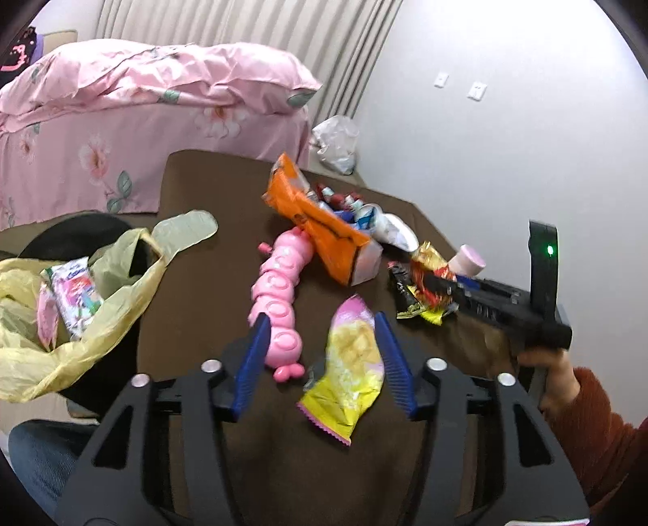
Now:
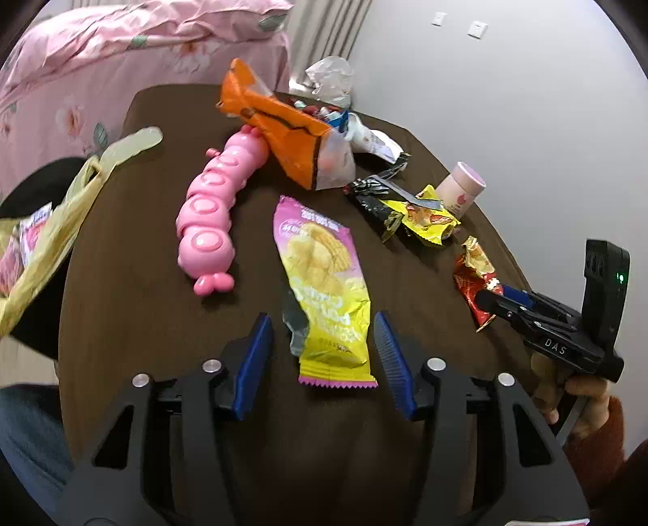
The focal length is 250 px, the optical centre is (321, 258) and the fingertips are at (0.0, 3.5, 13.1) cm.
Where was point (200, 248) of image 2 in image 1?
[282, 347]
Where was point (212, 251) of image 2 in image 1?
[291, 349]
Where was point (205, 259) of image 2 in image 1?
[286, 356]
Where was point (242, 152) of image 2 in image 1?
[294, 254]
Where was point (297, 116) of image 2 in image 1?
[343, 227]
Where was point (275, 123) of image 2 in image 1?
[323, 230]
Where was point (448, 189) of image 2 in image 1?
[452, 271]
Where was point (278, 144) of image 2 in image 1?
[324, 248]
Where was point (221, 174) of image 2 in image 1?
[284, 277]
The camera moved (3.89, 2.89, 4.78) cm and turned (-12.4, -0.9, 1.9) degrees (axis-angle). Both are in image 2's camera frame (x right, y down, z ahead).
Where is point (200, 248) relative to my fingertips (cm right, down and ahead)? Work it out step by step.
Match in image 1: (282, 347)
Lens distortion: too large to triangulate
Depth by eye ~ 11.4 cm
Right of the camera ~ -6.0 cm
Down from the camera ~ -0.5 cm
From the fingertips = (right, down, depth) - fingertips = (-6.0, -0.5, 11.4) - (0.0, 3.5, 13.1) = (-6.0, -4.0, -1.7) cm
Would the fingertips close on that exact spot? no
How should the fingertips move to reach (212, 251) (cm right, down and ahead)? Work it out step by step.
Match in image 1: (291, 349)
Lens distortion: small
With the camera's turn undone = (291, 349) rotated by (12.4, 0.9, -1.9) degrees = (298, 292)
Disparity in x = 298 - 212 = 86 px
Pixels from centre = 298 - 321 = -23 px
Depth = (focal length * move right - pixels from centre * move ahead) / disparity = (250 * 3.89 - (-23) * 4.78) / 86 = (972.5 - (-109.94)) / 86 = 1082.44 / 86 = 12.6 cm
Right of the camera ~ -5.9 cm
Down from the camera ~ -0.4 cm
From the fingertips = (right, down, depth) - fingertips = (-5.9, -0.4, 12.6) - (0.0, 3.5, 13.1) = (-5.9, -3.9, -0.5) cm
Would the fingertips close on that exact spot? no
